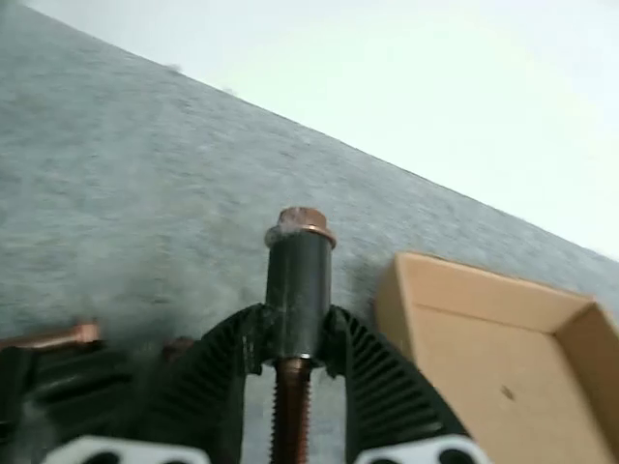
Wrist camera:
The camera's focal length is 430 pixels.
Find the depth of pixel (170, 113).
38.1 centimetres.
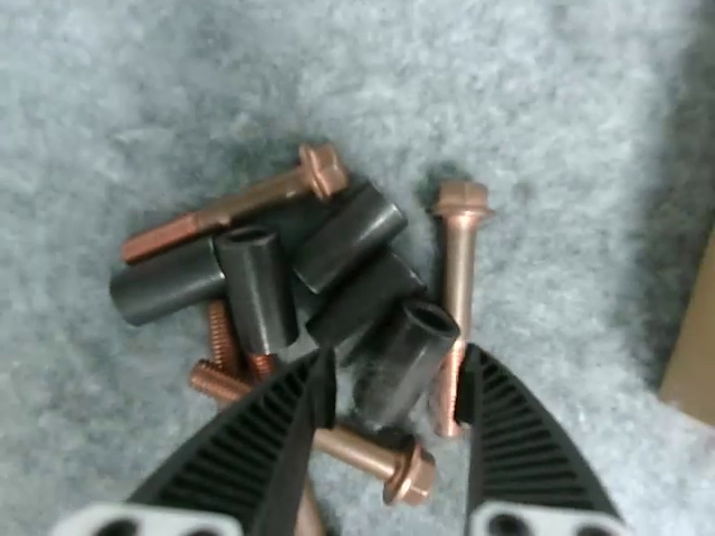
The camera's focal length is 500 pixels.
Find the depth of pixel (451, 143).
15.1 centimetres.
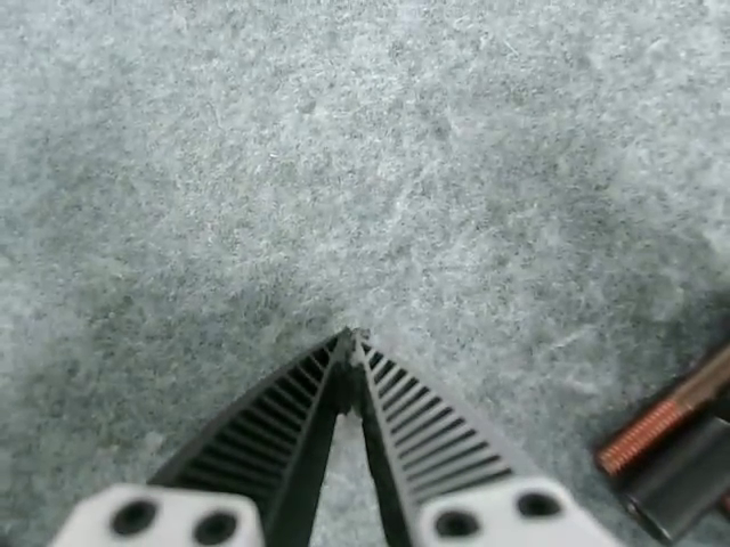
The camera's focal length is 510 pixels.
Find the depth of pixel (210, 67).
19.9 centimetres.
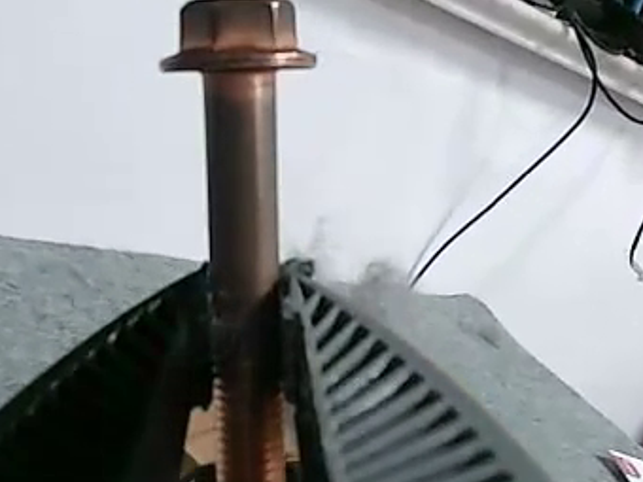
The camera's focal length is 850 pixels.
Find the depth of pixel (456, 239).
81.0 centimetres.
